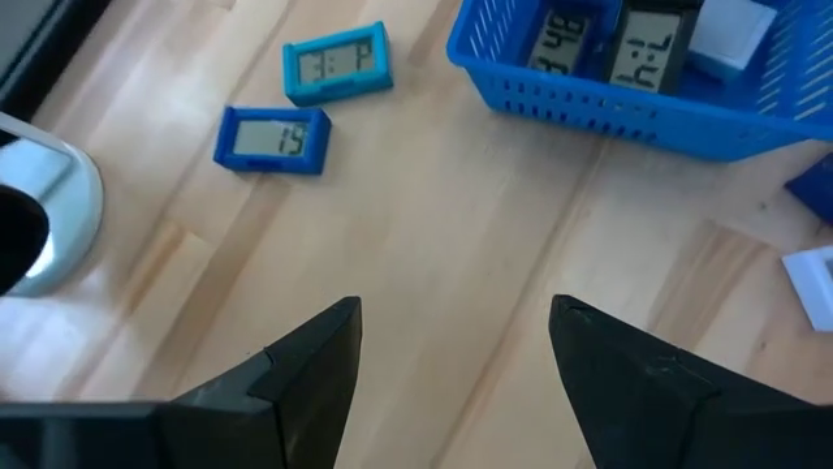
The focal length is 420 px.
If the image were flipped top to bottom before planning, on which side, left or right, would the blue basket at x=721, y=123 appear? right
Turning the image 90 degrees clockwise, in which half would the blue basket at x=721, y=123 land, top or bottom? bottom
